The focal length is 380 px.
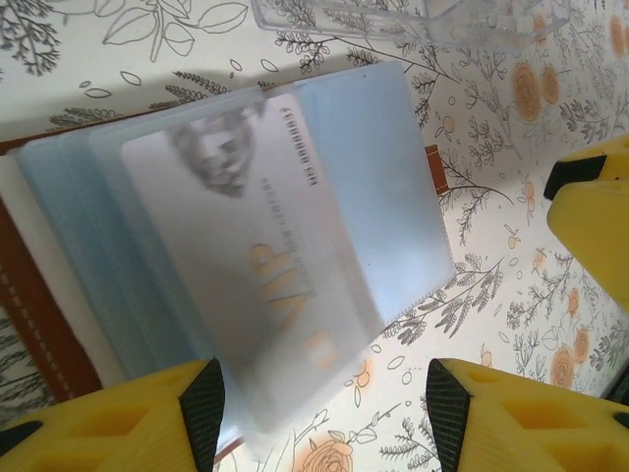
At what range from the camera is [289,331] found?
11.2cm

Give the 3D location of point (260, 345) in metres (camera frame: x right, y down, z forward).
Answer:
(-0.016, 0.031, 0.107)

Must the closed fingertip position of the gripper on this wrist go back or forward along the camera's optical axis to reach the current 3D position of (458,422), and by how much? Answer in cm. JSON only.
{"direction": "back", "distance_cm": 1.9}

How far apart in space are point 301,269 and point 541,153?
0.23 m

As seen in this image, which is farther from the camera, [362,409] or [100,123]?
[362,409]

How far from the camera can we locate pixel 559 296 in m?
0.28

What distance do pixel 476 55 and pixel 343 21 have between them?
0.337 ft

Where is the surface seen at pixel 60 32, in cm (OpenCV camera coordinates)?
(-6.7, -5.3, 9.8)

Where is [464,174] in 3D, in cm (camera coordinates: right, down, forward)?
(8.0, -3.4, 20.8)

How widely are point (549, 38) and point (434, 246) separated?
0.738ft

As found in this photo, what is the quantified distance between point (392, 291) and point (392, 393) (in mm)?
55

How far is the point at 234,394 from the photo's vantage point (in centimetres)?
10.4

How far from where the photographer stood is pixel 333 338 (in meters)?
0.12

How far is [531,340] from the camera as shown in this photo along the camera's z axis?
250 millimetres

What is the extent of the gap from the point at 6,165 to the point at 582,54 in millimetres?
397

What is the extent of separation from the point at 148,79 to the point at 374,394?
14.5 centimetres

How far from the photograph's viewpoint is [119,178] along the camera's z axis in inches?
3.62

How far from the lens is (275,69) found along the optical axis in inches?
5.41

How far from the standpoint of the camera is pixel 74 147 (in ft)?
0.30

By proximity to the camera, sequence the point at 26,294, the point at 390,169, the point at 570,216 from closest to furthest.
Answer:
1. the point at 26,294
2. the point at 570,216
3. the point at 390,169

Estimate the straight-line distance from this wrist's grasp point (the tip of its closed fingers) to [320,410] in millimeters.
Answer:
61

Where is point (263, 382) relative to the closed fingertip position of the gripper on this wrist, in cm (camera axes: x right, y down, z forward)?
(-1.7, 0.7, 1.4)

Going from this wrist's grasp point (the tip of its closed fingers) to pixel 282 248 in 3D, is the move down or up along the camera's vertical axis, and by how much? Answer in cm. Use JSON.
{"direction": "up", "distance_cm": 3.1}

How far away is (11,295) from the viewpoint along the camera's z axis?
0.296ft

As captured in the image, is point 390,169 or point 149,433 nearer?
point 149,433

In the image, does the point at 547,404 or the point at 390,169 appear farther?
the point at 390,169

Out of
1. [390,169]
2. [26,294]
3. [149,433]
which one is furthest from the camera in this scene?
[390,169]
